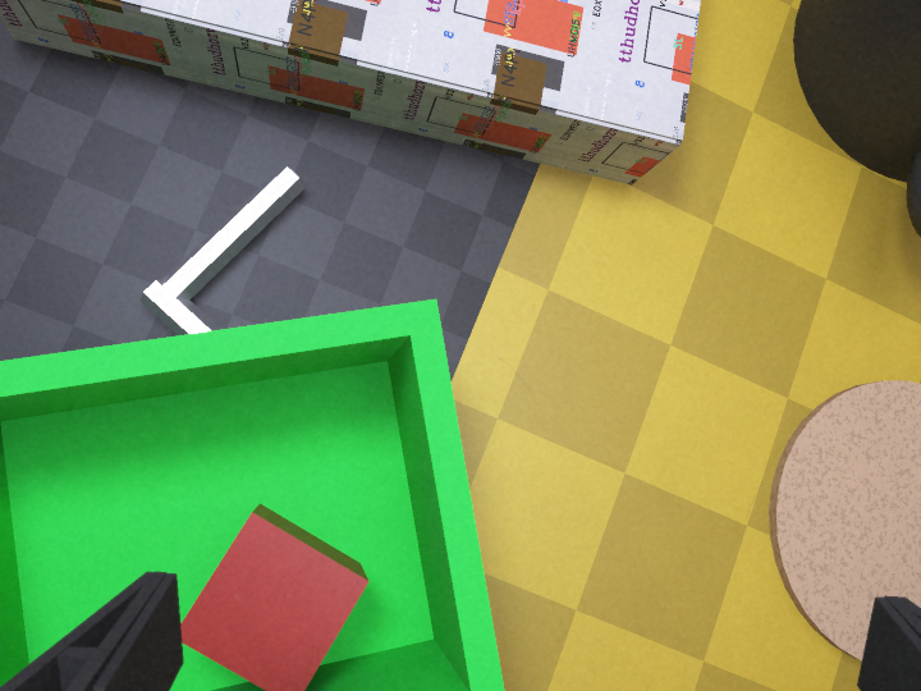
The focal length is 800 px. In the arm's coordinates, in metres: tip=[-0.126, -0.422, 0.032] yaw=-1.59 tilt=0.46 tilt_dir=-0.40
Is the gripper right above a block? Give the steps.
Block: pixel (274, 603)
Spot straight below the gripper: (414, 539)
Offset right in the picture ≈ -0.036 m
Offset up in the picture ≈ -0.012 m
Picture right, in the arm's axes = (cos(yaw), sin(yaw)) = (cos(-1.59), sin(-1.59)) = (-0.019, -1.000)
Picture up, in the arm's axes = (-sin(yaw), cos(yaw)) = (1.000, -0.019)
Move = offset right × picture right + offset up × picture up = -0.036 × (-0.019, -1.000) + (-0.012) × (1.000, -0.019) = (-0.011, 0.036) m
Target = tip + move = (-0.126, -0.422) + (-0.011, 0.036) = (-0.137, -0.386) m
Length of the move = √((-0.011)² + 0.036²) = 0.038 m
Lined up (within 0.02 m)? 0.038 ≥ 0.02, so no
